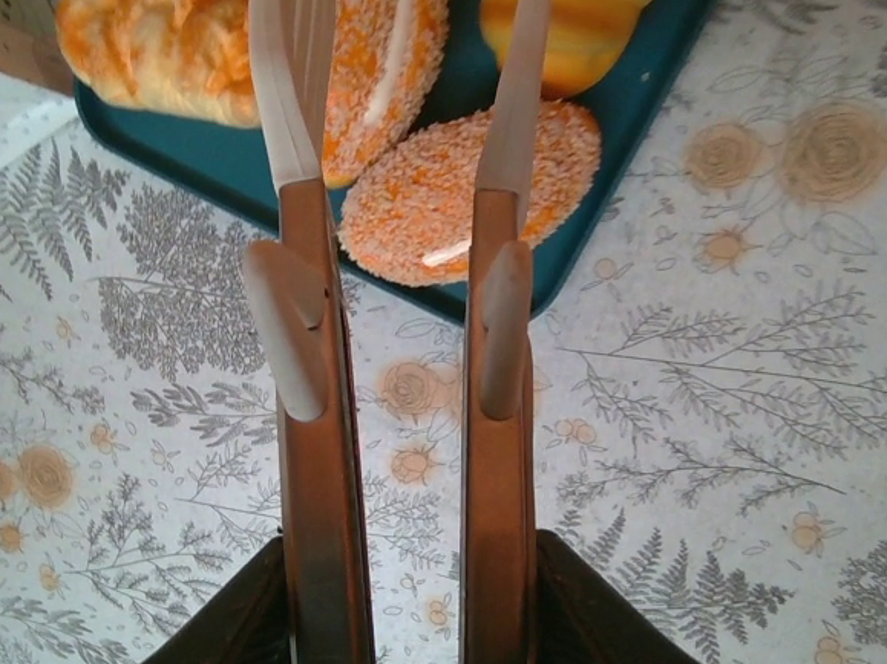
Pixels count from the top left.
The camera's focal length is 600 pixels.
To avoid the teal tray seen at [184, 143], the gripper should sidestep right.
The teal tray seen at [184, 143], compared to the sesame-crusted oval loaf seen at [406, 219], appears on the left side in the image.
